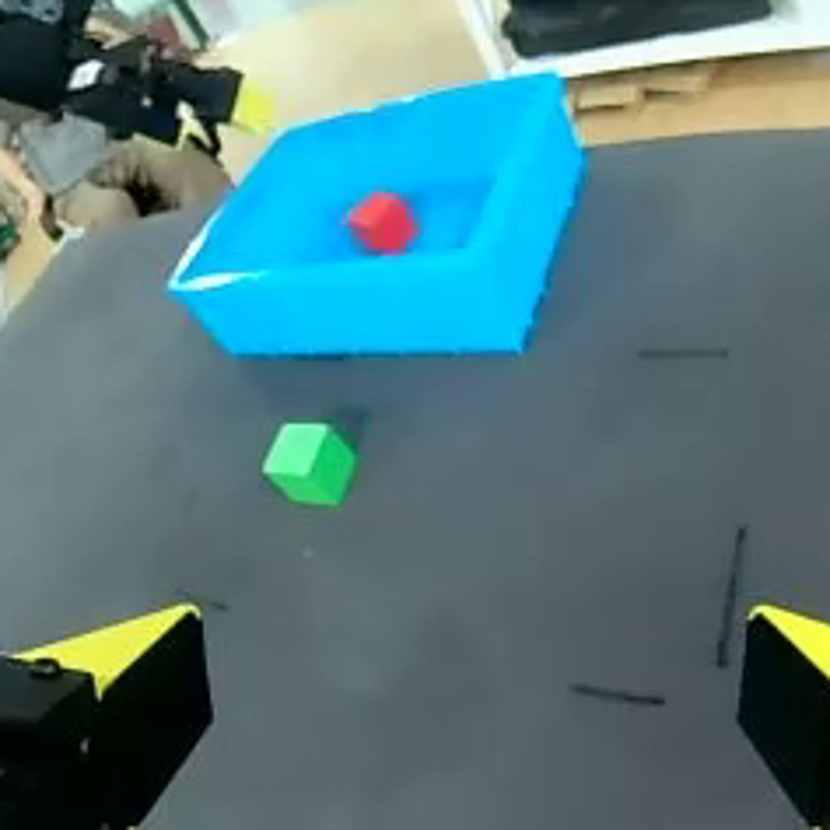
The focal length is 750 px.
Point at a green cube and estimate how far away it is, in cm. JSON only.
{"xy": [306, 464], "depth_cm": 35.0}
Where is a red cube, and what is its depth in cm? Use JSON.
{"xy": [379, 218], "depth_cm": 46.1}
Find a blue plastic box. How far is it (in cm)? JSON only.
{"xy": [474, 278], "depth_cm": 34.4}
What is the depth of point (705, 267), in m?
0.38
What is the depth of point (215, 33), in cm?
391.6
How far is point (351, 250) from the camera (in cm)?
50.6
